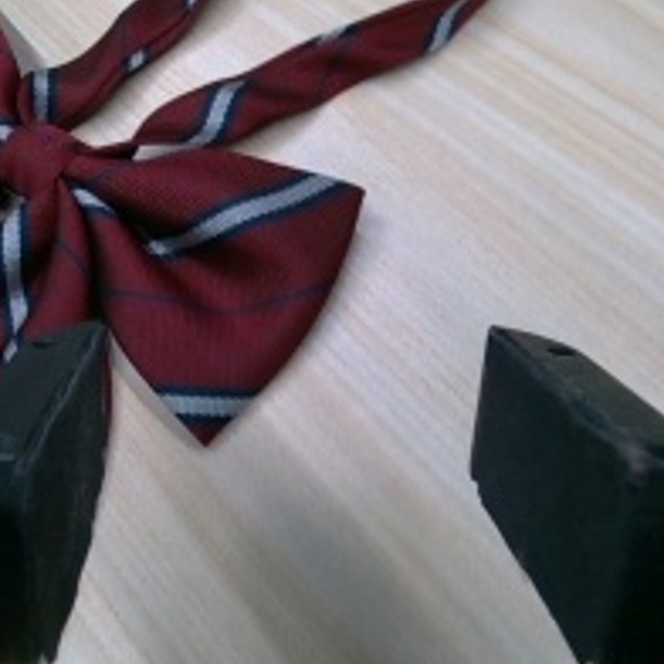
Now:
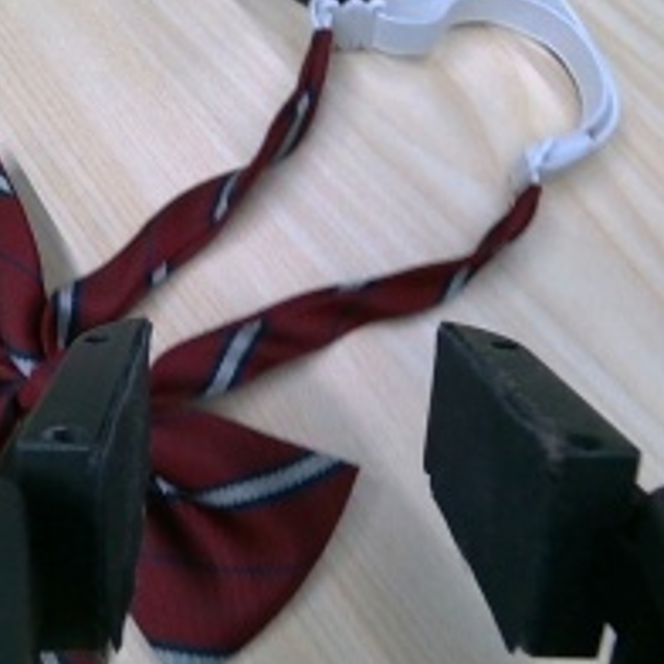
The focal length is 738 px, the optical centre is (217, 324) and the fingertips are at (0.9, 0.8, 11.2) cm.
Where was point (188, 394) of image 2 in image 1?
[175, 140]
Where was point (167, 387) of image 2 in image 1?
[153, 141]
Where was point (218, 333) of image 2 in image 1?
[200, 92]
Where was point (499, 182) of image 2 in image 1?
out of view
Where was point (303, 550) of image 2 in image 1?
[315, 271]
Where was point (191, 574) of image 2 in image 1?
[190, 311]
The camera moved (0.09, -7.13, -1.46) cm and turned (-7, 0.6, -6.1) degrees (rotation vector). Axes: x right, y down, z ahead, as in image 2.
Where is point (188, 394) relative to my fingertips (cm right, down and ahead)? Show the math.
Match in image 1: (175, 140)
Lens distortion: small
Corrected for the turn = (175, 140) rotated by (7, -0.6, 6.1) degrees = (191, 37)
Disparity in y = 37 - 394 = -357 px
Pixels from centre = 37 - 324 = -287 px
Depth = (focal length · move down - pixels from centre · move ahead) / disparity = (738 · (-7.13) - (-287) · (-1.46)) / (-357) = (-5261.94 - 419.02) / (-357) = -5680.96 / (-357) = 15.9 cm
Right of the camera = (x - centre x) · depth / focal length = (188 - 217) · 15.9 / 738 = -0.6 cm
Down from the camera = (y - centre y) · depth / focal length = (394 - 324) · 15.9 / 738 = 1.5 cm
Offset = (right, down, depth) - fingertips = (-0.6, 1.5, 15.9) - (0.9, 0.8, 11.2) = (-1.5, 0.7, 4.7) cm
Between the fingers? no
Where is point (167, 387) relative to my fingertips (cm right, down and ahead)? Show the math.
Match in image 1: (153, 141)
Lens distortion: small
Corrected for the turn = (153, 141) rotated by (7, -0.6, 6.1) degrees = (168, 35)
Disparity in y = 35 - 387 = -352 px
Pixels from centre = 35 - 324 = -289 px
Depth = (focal length · move down - pixels from centre · move ahead) / disparity = (738 · (-7.13) - (-289) · (-1.46)) / (-352) = (-5261.94 - 421.94) / (-352) = -5683.88 / (-352) = 16.1 cm
Right of the camera = (x - centre x) · depth / focal length = (167 - 217) · 16.1 / 738 = -1.1 cm
Down from the camera = (y - centre y) · depth / focal length = (387 - 324) · 16.1 / 738 = 1.4 cm
Offset = (right, down, depth) - fingertips = (-1.1, 1.4, 16.1) - (0.9, 0.8, 11.2) = (-2.0, 0.6, 4.9) cm
Between the fingers? no
